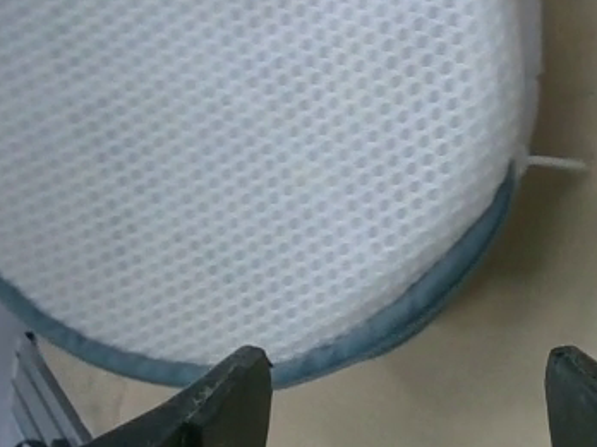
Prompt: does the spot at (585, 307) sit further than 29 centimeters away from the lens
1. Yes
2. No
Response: 2. No

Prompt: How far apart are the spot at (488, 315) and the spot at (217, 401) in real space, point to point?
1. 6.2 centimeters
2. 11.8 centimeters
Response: 2. 11.8 centimeters

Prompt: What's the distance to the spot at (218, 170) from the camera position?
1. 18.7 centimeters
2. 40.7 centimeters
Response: 1. 18.7 centimeters

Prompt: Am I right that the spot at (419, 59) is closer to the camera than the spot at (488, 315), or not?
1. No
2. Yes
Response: 2. Yes

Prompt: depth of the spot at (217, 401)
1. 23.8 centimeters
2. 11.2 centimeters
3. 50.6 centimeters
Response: 2. 11.2 centimeters

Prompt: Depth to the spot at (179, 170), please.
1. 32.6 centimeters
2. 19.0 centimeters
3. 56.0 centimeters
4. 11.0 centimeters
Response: 2. 19.0 centimeters

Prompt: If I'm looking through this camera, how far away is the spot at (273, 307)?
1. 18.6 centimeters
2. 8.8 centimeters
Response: 1. 18.6 centimeters

